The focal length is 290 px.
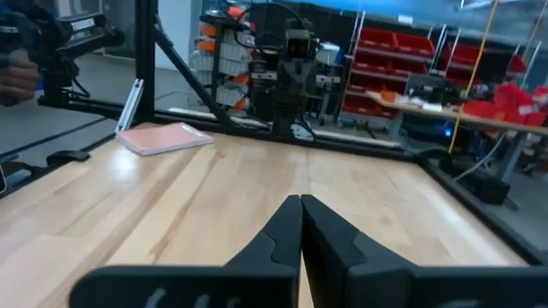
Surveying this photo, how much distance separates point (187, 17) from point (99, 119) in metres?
4.538

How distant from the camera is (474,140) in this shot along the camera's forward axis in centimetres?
344.3

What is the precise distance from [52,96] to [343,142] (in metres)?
0.767

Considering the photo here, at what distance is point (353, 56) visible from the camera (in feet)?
12.707

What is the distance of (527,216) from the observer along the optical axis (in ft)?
8.048

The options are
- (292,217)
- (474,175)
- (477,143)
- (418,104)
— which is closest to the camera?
(292,217)

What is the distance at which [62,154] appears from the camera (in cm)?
49.2

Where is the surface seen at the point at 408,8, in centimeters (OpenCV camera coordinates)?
(192.8, -209.2, 417.0)

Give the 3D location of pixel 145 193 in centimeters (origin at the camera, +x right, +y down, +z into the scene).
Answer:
(-19.1, 5.9, 43.0)

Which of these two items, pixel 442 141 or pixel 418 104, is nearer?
pixel 418 104

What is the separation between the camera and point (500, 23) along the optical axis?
4183 millimetres

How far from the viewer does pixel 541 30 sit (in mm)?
4057

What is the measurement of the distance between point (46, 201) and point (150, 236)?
16.0cm

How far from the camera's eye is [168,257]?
318 mm

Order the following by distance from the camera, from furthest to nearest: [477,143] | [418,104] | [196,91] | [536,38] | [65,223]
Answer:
1. [536,38]
2. [477,143]
3. [418,104]
4. [196,91]
5. [65,223]

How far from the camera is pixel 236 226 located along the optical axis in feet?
1.282

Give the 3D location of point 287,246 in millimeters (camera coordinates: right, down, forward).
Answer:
(3, 21, 66)

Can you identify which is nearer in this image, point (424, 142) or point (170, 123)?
point (170, 123)

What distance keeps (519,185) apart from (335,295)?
409.1 centimetres

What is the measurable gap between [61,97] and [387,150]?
86.1 cm

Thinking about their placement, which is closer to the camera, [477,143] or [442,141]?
[442,141]

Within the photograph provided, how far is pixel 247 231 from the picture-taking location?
38.4 cm

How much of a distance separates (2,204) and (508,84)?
3136 mm
